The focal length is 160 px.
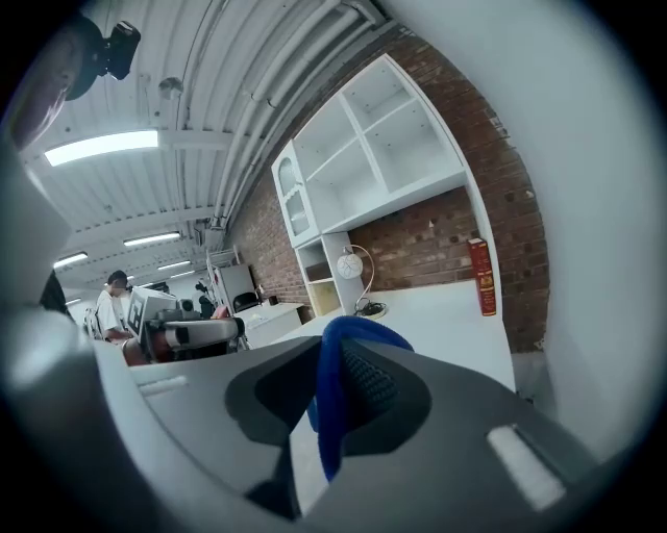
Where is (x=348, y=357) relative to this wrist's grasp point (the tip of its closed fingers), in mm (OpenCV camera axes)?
(16, 6, -17)

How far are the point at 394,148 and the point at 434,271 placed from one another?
68.8 cm

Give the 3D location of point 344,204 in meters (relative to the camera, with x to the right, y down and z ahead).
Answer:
(0.065, -0.389, 1.002)

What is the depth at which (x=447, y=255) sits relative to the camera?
0.71 metres

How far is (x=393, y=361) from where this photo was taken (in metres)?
0.07

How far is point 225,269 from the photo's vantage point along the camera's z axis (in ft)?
7.94

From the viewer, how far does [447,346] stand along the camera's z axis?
0.41 metres

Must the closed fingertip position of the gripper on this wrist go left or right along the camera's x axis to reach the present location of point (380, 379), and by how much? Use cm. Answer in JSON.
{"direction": "right", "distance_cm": 2.9}

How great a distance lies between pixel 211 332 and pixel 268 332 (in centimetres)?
150.0

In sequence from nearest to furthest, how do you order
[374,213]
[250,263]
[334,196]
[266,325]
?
[374,213] < [334,196] < [266,325] < [250,263]

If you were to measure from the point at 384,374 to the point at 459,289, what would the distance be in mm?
857

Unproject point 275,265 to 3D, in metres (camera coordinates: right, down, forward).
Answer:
(-0.775, 0.036, 1.992)

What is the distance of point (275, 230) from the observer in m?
1.81

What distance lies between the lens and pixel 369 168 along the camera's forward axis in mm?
821

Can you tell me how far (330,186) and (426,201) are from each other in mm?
603

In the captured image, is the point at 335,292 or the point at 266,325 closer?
the point at 335,292

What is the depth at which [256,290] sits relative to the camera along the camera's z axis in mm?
2297

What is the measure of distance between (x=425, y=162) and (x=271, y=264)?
2019mm

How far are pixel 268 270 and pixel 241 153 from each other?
160.2 cm

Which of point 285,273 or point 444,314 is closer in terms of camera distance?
point 444,314

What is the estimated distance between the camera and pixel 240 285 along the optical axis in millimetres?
2518

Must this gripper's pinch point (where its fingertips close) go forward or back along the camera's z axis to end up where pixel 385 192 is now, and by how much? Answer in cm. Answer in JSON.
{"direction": "forward", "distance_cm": 46.0}

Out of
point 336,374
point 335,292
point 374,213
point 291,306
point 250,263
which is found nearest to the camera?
point 336,374

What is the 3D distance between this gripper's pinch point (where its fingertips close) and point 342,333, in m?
0.01

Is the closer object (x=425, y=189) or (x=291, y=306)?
(x=425, y=189)

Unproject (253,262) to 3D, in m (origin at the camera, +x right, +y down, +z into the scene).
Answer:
(-1.406, -0.007, 2.559)

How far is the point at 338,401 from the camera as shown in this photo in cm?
8.5
